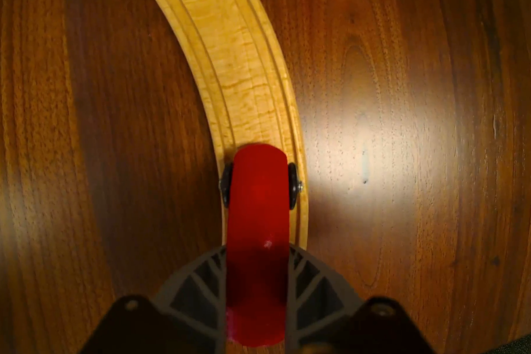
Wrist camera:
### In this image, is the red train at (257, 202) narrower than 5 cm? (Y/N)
Y

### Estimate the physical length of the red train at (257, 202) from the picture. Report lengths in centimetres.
about 8.2 cm

